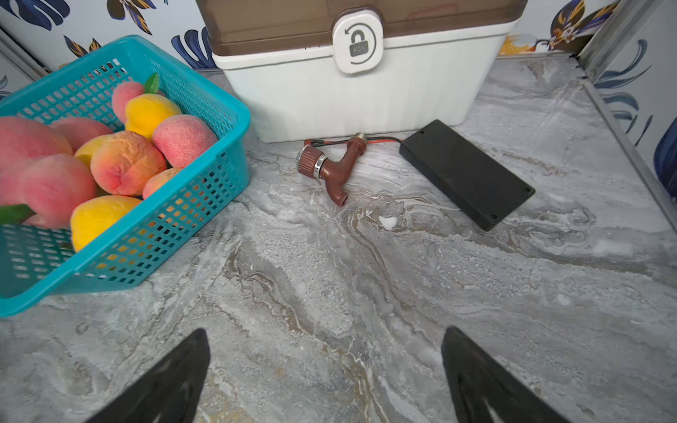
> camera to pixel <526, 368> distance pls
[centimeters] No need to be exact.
approx. 21 centimeters
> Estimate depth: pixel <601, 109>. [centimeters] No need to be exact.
approx. 35 centimeters
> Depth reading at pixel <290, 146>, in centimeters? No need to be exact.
approx. 37 centimeters
